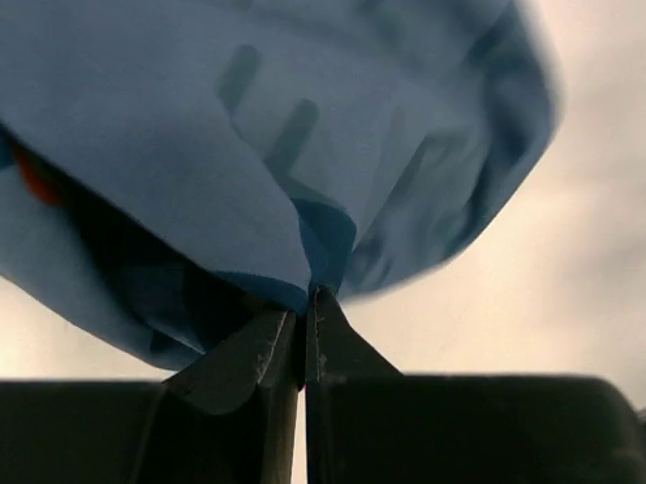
nearest pick (the spot at pixel x=68, y=243, the placemat located at x=240, y=85) ... the spot at pixel x=68, y=243
lens-to-spot at pixel x=517, y=119 distance ... 32.9 centimeters
the spot at pixel x=304, y=86 distance from lens ... 26.8 centimeters
